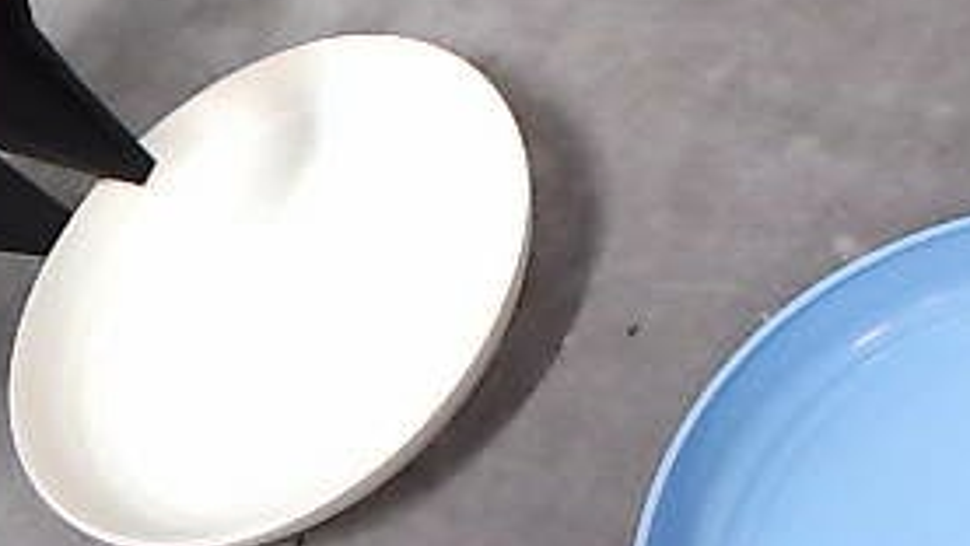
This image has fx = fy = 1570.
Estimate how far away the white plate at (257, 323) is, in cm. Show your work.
Real span ≈ 19.4 cm
Opposite edges: (62, 512), (491, 84)
Apparent span = sqrt((491 - 62)^2 + (512 - 84)^2) = 606 px
Depth = focal length * real span / apparent span = 1570 * 19.4 / 606 = 50.3 cm
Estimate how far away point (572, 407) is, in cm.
46.0
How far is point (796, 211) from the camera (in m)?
0.461
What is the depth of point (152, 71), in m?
0.648
